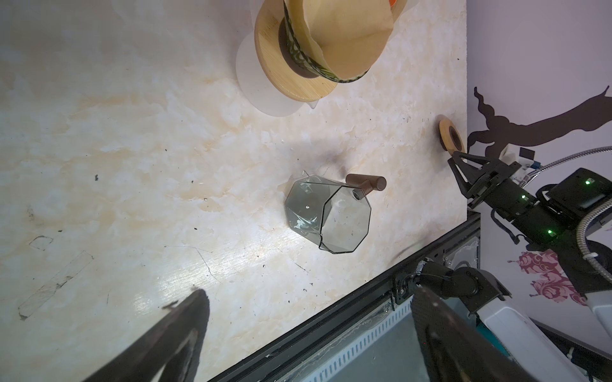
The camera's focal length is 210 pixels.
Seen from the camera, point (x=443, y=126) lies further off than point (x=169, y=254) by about 9.8 inches.
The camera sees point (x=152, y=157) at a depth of 9.4 inches.
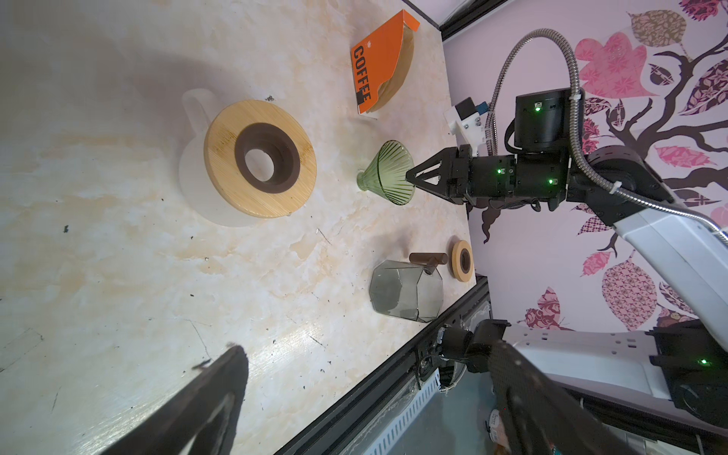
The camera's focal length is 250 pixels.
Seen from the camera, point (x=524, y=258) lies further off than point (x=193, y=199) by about 18.6 inches.
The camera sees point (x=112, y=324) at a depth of 8.6 inches.
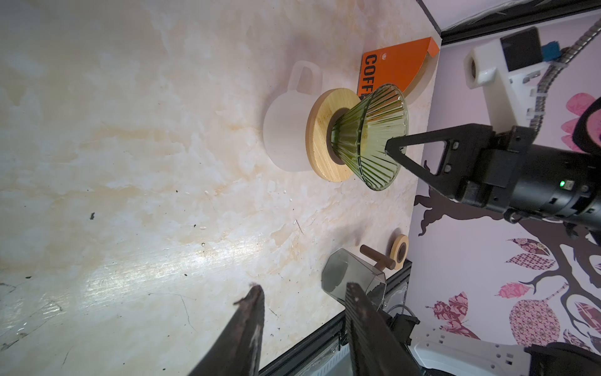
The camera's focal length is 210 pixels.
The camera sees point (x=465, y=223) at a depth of 26.1 inches.
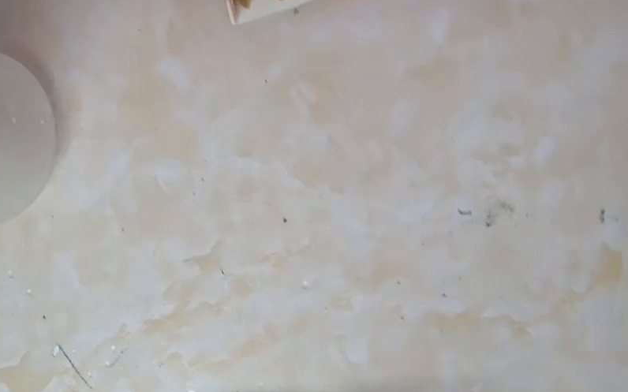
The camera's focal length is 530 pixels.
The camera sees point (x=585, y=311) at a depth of 12.3 inches.
